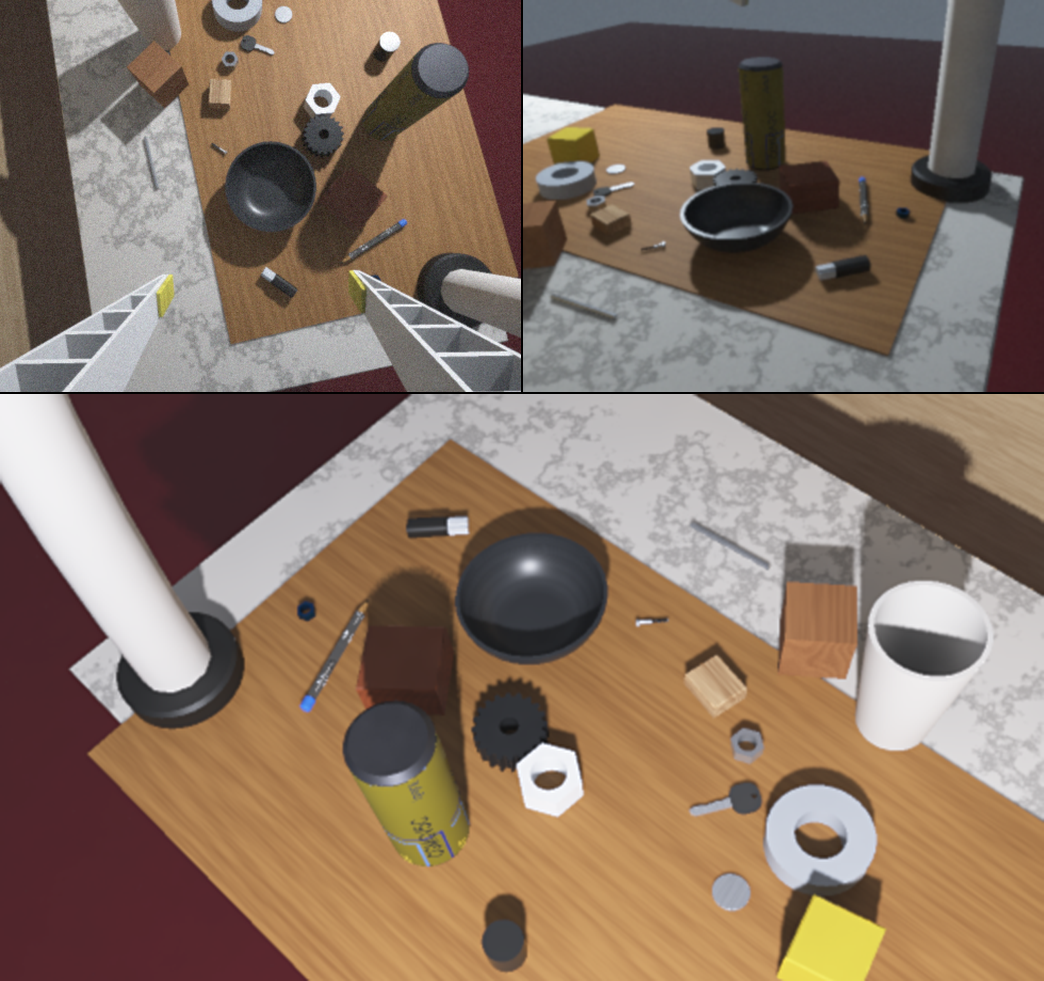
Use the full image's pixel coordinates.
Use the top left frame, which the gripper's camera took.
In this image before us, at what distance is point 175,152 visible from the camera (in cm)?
41.0

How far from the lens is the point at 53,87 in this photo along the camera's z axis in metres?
0.729

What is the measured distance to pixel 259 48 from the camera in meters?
0.426

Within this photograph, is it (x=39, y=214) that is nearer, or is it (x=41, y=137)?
(x=39, y=214)

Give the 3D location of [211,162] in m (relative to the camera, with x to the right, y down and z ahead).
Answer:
(-0.064, -0.044, 0.407)

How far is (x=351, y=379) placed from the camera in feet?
3.442

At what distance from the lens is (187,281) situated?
38.9 centimetres

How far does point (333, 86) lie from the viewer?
42.6 centimetres

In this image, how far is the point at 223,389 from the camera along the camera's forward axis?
0.373 m

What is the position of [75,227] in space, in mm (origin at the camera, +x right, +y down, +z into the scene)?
(-420, 72, 697)

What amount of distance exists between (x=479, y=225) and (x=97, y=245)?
0.492 metres

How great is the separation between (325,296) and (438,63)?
276 mm

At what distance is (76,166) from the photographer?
403 mm

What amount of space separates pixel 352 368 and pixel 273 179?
9.96 inches

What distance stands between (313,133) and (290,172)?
5.6 centimetres
